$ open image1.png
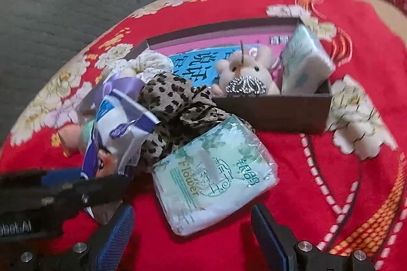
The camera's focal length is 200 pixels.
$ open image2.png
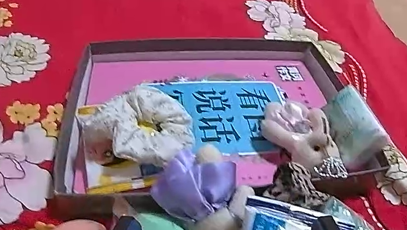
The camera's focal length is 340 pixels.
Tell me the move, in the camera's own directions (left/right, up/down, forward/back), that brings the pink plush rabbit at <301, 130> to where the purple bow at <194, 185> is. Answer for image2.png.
Left by 0.094 metres / down by 0.038 metres / back by 0.097 metres.

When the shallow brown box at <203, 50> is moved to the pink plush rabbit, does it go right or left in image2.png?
Right.

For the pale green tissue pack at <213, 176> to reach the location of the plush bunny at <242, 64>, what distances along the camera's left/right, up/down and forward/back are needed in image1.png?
Right by 0.028 metres / up by 0.088 metres / forward by 0.029 metres.

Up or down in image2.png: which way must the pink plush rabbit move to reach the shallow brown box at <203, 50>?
Up.

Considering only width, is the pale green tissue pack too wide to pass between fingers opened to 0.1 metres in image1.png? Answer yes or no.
No.

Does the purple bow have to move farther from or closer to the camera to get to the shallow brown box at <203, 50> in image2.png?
Farther.

